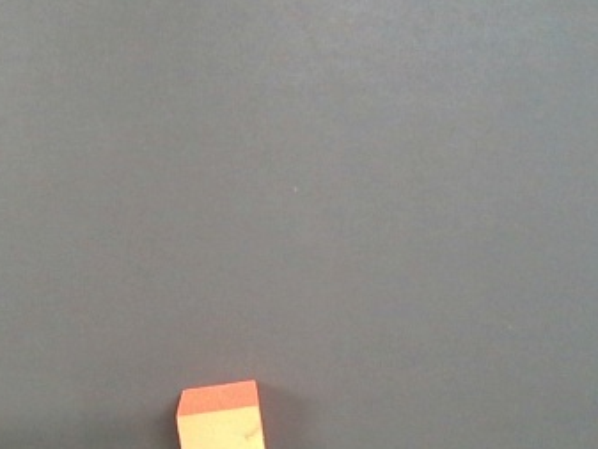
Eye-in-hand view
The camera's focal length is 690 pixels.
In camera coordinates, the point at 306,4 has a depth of 0.529 metres.
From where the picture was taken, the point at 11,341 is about 0.527 metres away.
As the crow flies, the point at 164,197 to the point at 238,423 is 0.181 metres.
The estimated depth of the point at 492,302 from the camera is 0.560 metres.
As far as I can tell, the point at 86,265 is 0.528 metres from the camera.
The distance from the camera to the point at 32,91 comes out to 0.514 metres.
